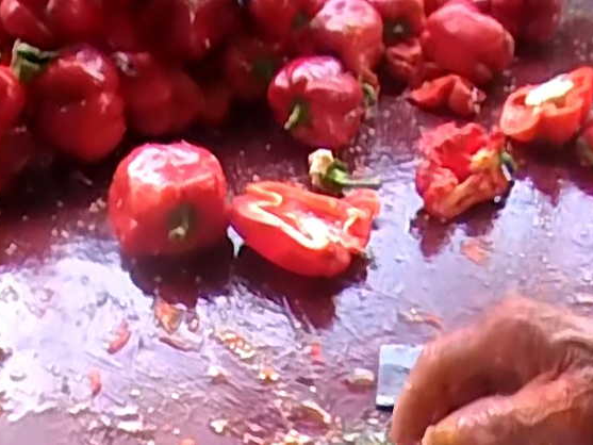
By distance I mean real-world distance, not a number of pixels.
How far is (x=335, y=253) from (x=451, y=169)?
0.488 feet

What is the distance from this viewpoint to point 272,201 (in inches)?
26.54

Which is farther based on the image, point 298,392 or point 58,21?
point 58,21

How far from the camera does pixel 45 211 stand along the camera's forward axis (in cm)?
74.1

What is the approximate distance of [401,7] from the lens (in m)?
0.836

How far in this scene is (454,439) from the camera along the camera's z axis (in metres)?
0.333

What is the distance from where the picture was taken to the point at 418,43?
0.899 metres

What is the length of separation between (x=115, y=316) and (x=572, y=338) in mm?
403

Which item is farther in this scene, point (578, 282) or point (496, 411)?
point (578, 282)

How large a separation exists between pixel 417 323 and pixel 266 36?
1.277 feet

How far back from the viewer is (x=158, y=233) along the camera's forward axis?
64.0 cm

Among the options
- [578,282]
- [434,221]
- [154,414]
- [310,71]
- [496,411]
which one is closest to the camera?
[496,411]

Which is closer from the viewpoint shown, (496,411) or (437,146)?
(496,411)

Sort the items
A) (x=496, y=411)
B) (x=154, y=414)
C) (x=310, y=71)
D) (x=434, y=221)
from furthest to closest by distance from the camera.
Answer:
(x=310, y=71)
(x=434, y=221)
(x=154, y=414)
(x=496, y=411)

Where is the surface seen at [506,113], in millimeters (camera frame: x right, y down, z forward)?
(219, -114, 781)

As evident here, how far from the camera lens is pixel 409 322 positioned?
0.608 metres

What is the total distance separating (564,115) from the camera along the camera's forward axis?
29.34 inches

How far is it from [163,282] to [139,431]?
0.513 feet

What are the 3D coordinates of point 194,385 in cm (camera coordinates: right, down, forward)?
(-7.7, 12.3, 56.9)

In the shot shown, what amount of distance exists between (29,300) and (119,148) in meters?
0.214

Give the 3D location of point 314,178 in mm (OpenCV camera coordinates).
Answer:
(18, -43, 740)

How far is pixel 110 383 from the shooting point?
1.879 ft

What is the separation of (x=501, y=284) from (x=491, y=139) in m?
0.145
